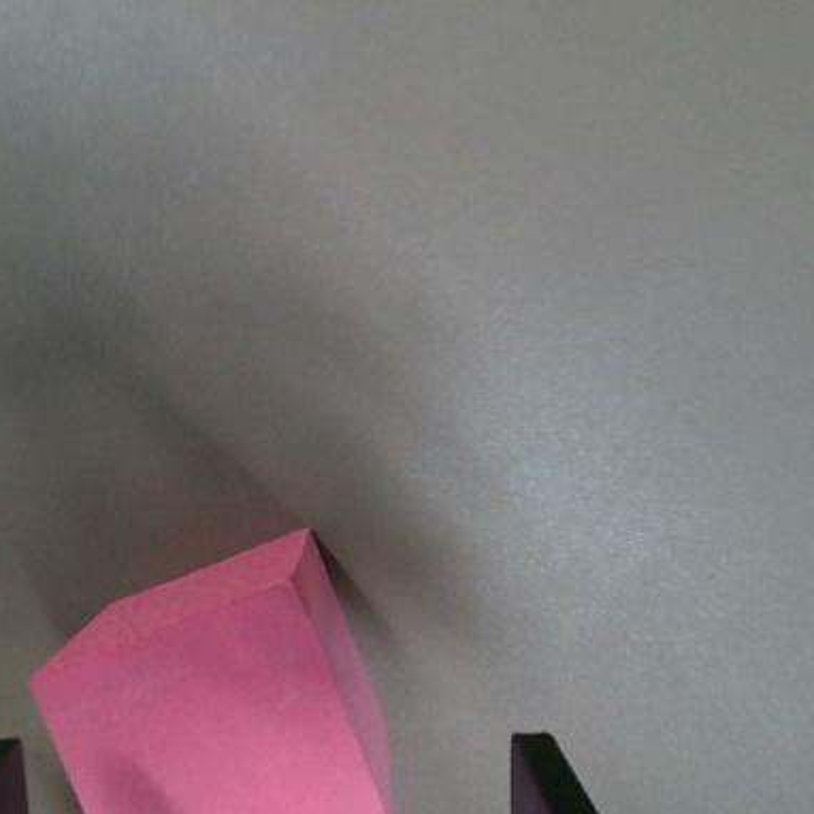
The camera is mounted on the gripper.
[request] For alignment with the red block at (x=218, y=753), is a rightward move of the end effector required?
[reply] nope
